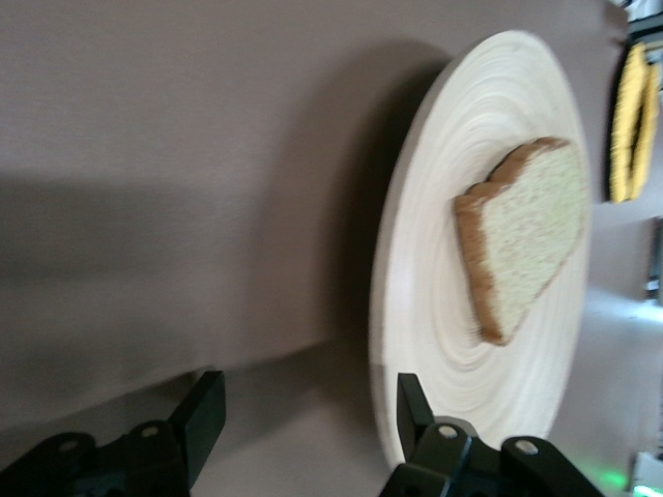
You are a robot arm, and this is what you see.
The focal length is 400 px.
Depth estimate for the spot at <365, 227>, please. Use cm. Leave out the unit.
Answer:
22
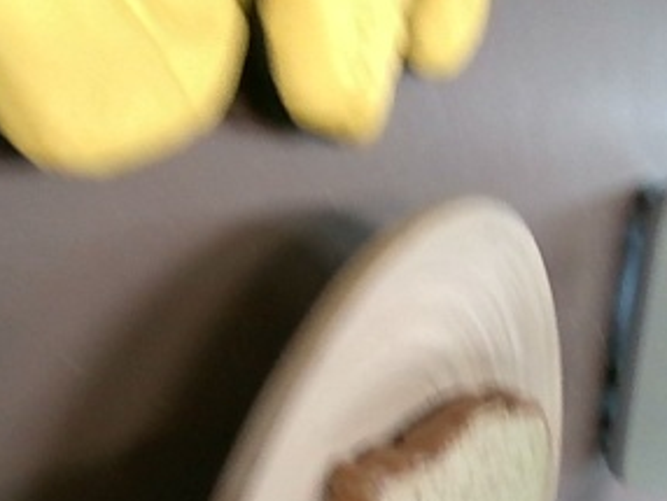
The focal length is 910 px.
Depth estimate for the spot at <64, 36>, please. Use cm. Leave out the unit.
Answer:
17
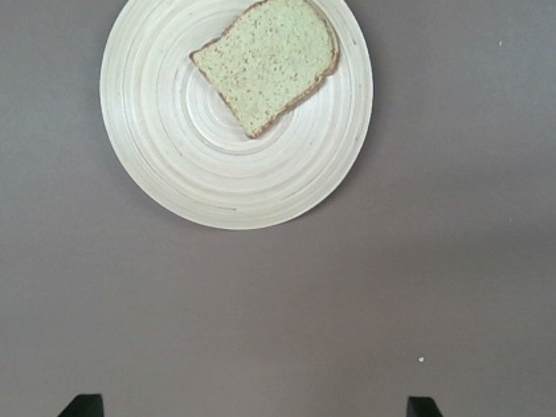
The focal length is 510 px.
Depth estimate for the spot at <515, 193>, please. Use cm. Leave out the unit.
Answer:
62
